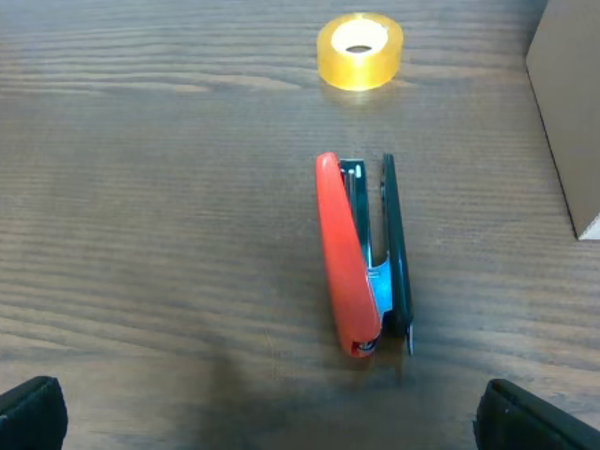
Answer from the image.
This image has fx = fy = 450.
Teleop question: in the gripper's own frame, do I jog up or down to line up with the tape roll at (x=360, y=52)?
up
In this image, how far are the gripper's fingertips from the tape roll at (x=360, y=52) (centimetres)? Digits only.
24.6
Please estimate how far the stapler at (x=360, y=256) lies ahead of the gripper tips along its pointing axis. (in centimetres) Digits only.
9.6
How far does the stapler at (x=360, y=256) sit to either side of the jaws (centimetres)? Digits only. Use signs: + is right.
4.0
